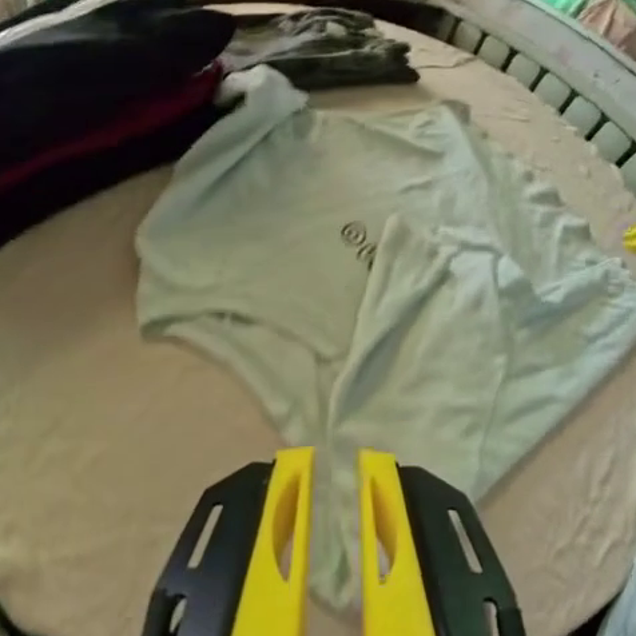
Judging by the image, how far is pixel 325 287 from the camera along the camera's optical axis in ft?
1.037

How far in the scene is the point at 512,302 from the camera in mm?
349

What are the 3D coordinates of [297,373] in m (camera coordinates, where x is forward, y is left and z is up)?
(0.271, 0.015, -0.039)

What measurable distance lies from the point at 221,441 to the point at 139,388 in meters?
0.072

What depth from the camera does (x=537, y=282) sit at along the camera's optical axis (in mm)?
380

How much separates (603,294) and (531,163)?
26.4 cm

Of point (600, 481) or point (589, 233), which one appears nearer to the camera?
point (600, 481)

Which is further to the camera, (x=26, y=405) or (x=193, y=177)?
(x=193, y=177)

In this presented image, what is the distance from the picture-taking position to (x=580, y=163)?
638 millimetres

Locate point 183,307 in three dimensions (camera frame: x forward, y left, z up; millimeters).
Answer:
(281, 100, 11)

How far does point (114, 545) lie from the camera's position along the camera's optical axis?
189 millimetres

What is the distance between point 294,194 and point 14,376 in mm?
291

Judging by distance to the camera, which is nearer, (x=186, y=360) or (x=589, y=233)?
(x=186, y=360)

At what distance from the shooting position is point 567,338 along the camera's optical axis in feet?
1.128

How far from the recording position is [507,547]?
22.5cm

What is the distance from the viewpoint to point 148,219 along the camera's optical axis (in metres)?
0.301

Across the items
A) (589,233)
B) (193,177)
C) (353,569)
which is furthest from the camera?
(589,233)

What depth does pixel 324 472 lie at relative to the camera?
243mm

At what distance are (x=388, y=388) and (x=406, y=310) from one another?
0.076 metres

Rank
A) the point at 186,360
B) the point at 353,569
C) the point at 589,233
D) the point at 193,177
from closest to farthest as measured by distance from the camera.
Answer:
the point at 353,569 < the point at 186,360 < the point at 193,177 < the point at 589,233

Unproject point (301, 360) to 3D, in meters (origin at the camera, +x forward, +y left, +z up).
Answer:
(0.277, 0.012, -0.030)

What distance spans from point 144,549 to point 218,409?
107mm

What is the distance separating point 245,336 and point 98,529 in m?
0.171
